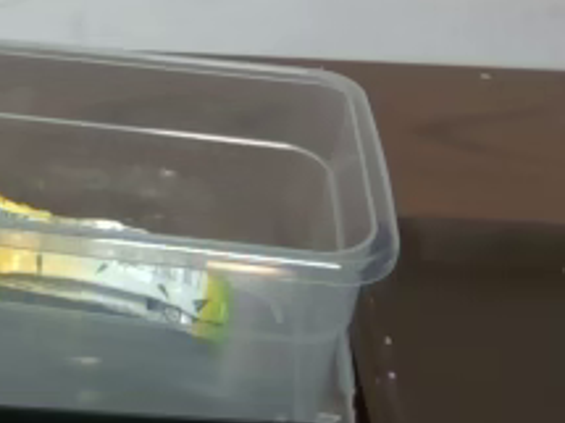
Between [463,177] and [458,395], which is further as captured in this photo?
[463,177]

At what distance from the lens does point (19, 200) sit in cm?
37.9

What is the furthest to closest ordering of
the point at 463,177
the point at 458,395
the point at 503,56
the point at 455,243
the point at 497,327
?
the point at 503,56 > the point at 463,177 > the point at 455,243 > the point at 497,327 > the point at 458,395

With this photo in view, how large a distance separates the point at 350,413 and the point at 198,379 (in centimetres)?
7.5

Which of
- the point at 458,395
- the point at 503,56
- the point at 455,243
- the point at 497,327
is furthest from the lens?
the point at 503,56

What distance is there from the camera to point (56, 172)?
0.370 meters

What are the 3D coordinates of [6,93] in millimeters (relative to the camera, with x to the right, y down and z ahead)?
(-117, -51, 349)

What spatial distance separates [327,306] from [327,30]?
1.261 ft

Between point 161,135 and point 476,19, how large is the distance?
333 mm

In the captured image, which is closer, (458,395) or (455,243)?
(458,395)

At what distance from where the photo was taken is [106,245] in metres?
0.239

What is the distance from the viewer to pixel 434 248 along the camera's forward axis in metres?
0.429

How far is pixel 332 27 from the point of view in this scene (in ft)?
1.993

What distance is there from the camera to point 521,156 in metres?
0.532

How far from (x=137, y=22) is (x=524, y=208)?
27.5cm

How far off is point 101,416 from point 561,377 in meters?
0.197

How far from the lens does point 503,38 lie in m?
0.631

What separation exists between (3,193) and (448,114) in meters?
0.301

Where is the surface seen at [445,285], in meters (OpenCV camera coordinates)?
(0.070, 0.033, 0.414)

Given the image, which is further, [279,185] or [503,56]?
[503,56]

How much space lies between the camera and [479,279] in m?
0.420

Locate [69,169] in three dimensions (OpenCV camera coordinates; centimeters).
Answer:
(-9.4, -1.9, 36.9)

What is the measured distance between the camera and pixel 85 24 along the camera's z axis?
1.893ft
